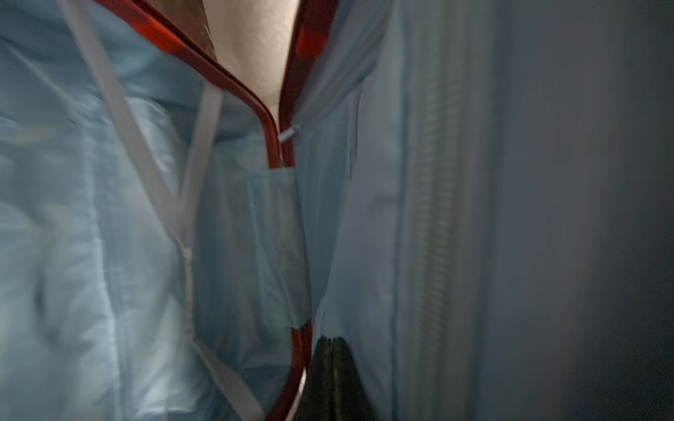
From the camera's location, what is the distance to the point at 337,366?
0.248ft

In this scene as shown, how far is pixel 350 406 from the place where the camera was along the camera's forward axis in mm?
61

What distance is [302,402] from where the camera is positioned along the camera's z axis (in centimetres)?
6.3

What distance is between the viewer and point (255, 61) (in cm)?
47.9

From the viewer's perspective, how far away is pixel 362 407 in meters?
0.060

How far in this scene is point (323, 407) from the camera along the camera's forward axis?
0.206 ft
